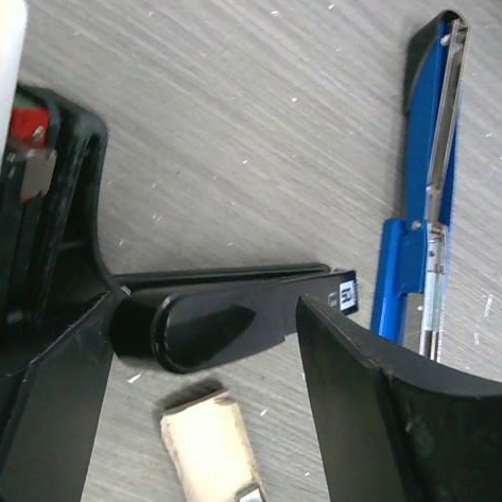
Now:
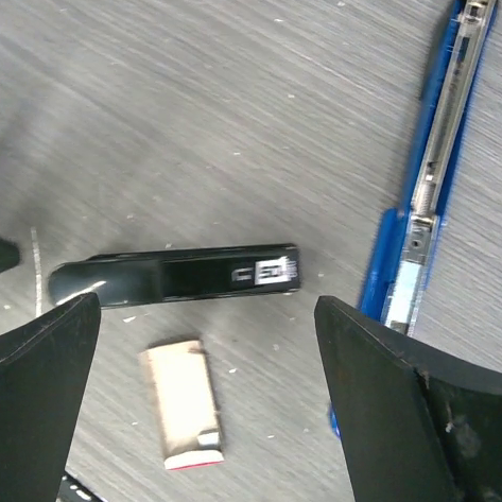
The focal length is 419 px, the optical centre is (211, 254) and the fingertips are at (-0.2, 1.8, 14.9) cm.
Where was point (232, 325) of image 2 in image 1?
[259, 360]
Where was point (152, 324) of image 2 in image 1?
[164, 379]
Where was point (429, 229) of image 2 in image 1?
[440, 239]
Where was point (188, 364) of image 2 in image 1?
[216, 417]
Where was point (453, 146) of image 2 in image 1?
[449, 160]
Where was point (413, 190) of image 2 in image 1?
[423, 202]
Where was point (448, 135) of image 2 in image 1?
[444, 150]
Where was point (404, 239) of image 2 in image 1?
[426, 250]
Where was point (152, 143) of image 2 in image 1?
[142, 147]
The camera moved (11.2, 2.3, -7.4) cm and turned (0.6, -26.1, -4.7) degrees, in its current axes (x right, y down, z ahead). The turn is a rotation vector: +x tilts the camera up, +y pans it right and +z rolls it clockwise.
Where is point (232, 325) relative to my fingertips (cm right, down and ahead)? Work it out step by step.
In image 1: (259, 360)
Lens distortion: small
Without the rotation = (259, 360) rotated by (-0.6, 26.1, 4.7) degrees = (468, 397)
Parallax in x = 468 − 232 = 236 px
Pixels from centre = 468 − 211 = 257 px
Depth = (focal length × move right − pixels from centre × move ahead) / parallax = (419 × 11.2 − 257 × (-7.4)) / 236 = (4692.8 − (-1901.8)) / 236 = 6594.6 / 236 = 27.9 cm
Right of the camera = (x − centre x) × depth / focal length = (232 − 211) × 27.9 / 419 = 1.4 cm
Down from the camera = (y − centre y) × depth / focal length = (325 − 254) × 27.9 / 419 = 4.7 cm
From the fingertips = (right, down, depth) − fingertips = (1.4, 4.7, 27.9) − (-0.2, 1.8, 14.9) = (1.6, 2.9, 13.0) cm
If I closed now, would that point be between the fingertips? no
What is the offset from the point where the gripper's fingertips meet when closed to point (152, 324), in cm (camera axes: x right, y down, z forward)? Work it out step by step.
In image 1: (164, 379)
Lens distortion: small
Without the rotation = (164, 379) rotated by (-0.6, 26.1, 4.7) degrees = (350, 394)
Parallax in x = 350 − 152 = 198 px
Pixels from centre = 350 − 211 = 139 px
Depth = (focal length × move right − pixels from centre × move ahead) / parallax = (419 × 11.2 − 139 × (-7.4)) / 198 = (4692.8 − (-1028.6)) / 198 = 5721.4 / 198 = 28.9 cm
Right of the camera = (x − centre x) × depth / focal length = (152 − 211) × 28.9 / 419 = -4.1 cm
Down from the camera = (y − centre y) × depth / focal length = (324 − 254) × 28.9 / 419 = 4.8 cm
From the fingertips = (right, down, depth) − fingertips = (-4.1, 4.8, 28.9) − (-0.2, 1.8, 14.9) = (-3.9, 3.0, 14.0) cm
If I closed now, would that point be between the fingertips? no
